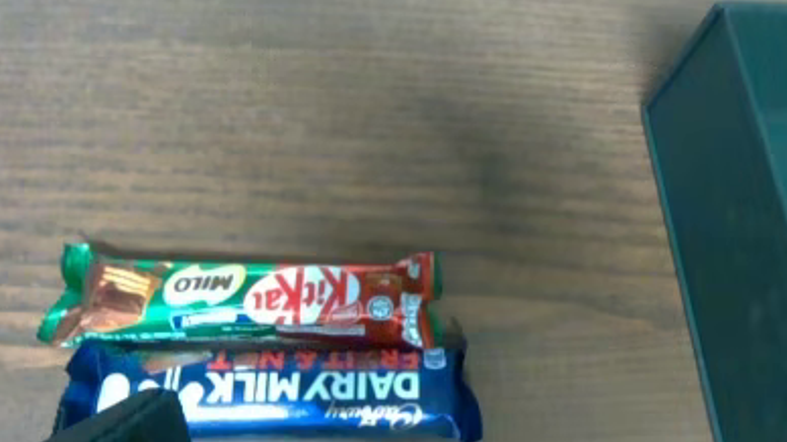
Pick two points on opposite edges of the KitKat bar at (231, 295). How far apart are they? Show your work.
True size ≈ 13.2 cm
Edge pixels: (64, 294), (435, 297)
Size in pixels = √((435 - 64)² + (297 - 294)²) = 371 px
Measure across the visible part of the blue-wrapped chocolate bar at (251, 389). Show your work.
True size ≈ 13.8 cm
Edge pixels: (70, 384), (474, 396)
Size in pixels = √((474 - 70)² + (396 - 384)²) = 404 px
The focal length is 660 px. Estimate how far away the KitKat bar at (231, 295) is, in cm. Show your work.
Depth = focal length × true size / size in pixels = 660 × 13.2 / 371 = 23.5 cm
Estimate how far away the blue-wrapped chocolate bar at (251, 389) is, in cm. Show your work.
Depth = focal length × true size / size in pixels = 660 × 13.8 / 404 = 22.5 cm
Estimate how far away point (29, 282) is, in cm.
24.5
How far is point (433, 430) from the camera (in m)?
0.24
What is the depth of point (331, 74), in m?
0.30
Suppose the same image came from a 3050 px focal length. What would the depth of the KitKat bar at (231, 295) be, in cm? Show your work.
Depth = focal length × true size / size in pixels = 3050 × 13.2 / 371 = 108.5 cm
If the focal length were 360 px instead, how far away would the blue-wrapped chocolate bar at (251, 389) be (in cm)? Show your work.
Depth = focal length × true size / size in pixels = 360 × 13.8 / 404 = 12.3 cm
